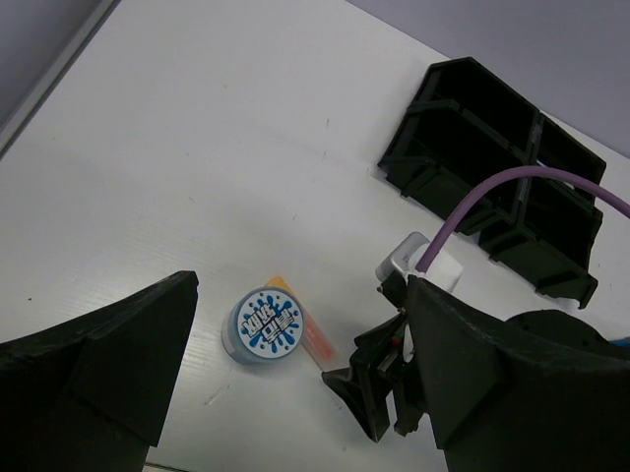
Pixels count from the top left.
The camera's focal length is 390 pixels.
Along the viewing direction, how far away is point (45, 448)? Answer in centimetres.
Its depth is about 7.1cm.
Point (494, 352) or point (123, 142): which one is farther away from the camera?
Probably point (123, 142).
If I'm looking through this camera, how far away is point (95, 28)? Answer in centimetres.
It's about 45.6cm away.
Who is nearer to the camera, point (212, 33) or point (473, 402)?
The closer one is point (473, 402).
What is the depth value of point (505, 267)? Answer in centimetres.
Roughly 55.3cm from the viewpoint.
